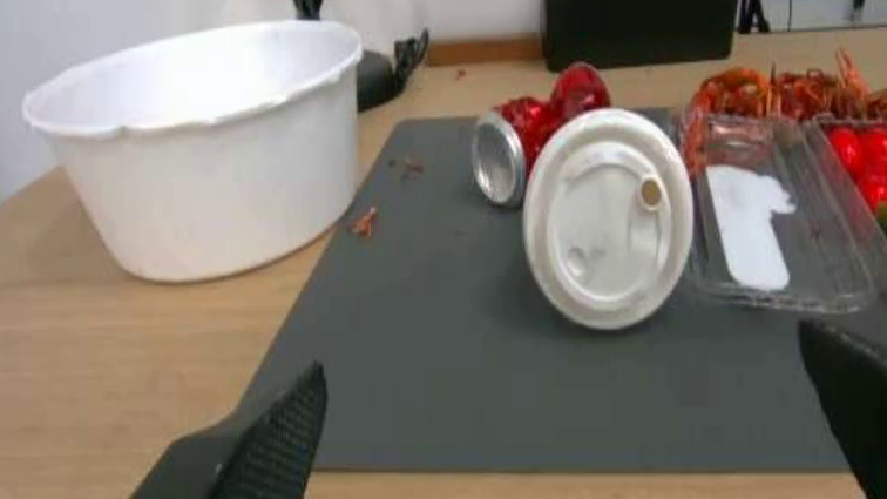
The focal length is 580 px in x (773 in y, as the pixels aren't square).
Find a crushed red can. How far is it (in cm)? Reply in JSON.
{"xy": [513, 132], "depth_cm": 41.4}
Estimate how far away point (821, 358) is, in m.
0.115
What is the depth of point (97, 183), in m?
0.359
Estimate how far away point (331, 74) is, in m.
0.385
